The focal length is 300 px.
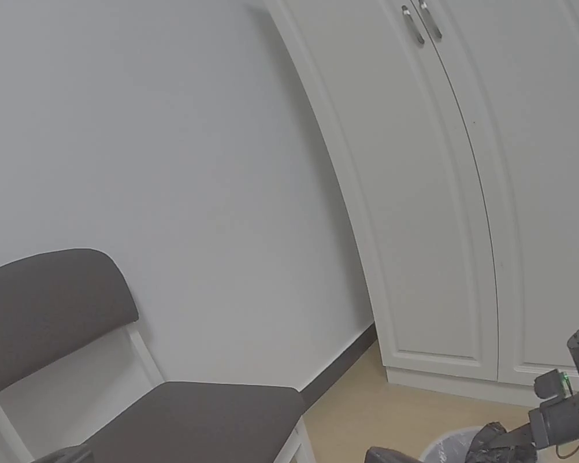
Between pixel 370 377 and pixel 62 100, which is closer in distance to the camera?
pixel 62 100

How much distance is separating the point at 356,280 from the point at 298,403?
98.3 centimetres

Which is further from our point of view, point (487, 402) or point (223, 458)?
point (487, 402)

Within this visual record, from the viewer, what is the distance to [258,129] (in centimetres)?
105.7

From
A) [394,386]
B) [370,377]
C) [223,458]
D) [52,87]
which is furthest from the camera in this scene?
[370,377]

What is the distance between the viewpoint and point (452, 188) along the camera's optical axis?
752mm

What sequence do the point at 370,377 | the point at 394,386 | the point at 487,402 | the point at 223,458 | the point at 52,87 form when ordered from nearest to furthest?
the point at 223,458, the point at 52,87, the point at 487,402, the point at 394,386, the point at 370,377

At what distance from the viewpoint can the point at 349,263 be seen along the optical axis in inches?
52.06

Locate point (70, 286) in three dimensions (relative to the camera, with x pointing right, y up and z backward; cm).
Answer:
(-42.2, -9.0, -47.5)

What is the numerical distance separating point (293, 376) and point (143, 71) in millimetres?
1097

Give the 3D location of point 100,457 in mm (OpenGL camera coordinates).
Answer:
(-300, -360, -327)

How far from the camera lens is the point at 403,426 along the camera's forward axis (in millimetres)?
789

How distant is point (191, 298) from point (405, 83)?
0.795 m

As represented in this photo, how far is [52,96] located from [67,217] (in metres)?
0.324

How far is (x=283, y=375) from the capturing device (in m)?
0.944

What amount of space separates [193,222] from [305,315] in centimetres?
53.3

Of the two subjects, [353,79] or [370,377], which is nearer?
[353,79]

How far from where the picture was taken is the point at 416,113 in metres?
0.763

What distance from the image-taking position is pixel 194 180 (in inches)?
32.82

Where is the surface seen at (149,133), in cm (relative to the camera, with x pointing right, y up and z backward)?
(-36.5, 28.1, -75.8)

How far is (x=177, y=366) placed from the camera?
0.684m

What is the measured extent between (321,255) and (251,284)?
0.374 m

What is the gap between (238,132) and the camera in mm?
992
